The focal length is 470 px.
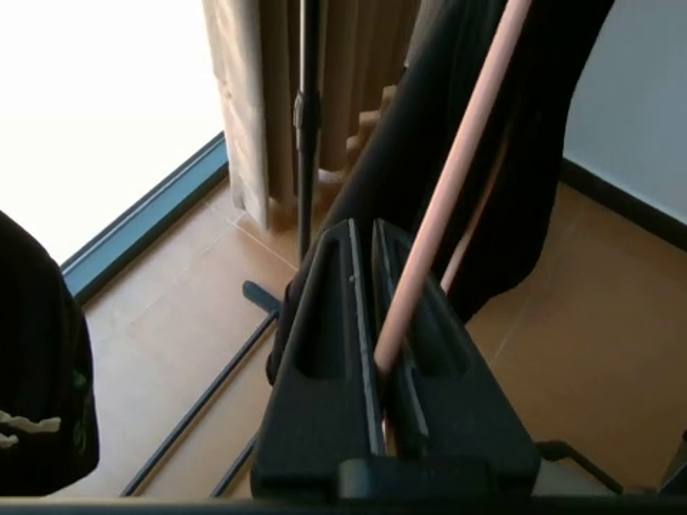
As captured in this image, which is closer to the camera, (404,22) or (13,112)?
(13,112)

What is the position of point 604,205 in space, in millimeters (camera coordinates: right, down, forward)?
(813, -163, 1474)

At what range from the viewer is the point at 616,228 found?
1443mm

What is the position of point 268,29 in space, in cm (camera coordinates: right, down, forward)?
(-13.8, -41.6, 84.4)

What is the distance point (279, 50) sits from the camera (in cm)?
89.3

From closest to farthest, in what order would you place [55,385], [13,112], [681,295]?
[55,385] < [13,112] < [681,295]

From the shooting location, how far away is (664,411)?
1177 millimetres

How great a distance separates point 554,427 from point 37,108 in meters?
1.429

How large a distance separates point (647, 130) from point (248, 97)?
1.064 meters

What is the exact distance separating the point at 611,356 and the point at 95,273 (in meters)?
1.376

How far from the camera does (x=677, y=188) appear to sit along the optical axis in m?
1.324

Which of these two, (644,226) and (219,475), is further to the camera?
(644,226)

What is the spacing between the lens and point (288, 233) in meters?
1.344

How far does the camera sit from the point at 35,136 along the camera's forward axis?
108.0cm

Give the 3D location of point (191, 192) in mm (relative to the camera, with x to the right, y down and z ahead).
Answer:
(-447, -190, 1347)

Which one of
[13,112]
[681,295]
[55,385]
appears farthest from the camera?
[681,295]

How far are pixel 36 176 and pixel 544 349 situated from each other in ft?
4.528

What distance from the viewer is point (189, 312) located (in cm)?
121.4

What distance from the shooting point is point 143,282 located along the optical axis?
4.084ft

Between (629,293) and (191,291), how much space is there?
1.222 metres

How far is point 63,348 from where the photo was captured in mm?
441

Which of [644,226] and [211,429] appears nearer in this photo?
[211,429]

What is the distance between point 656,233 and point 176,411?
4.777 ft
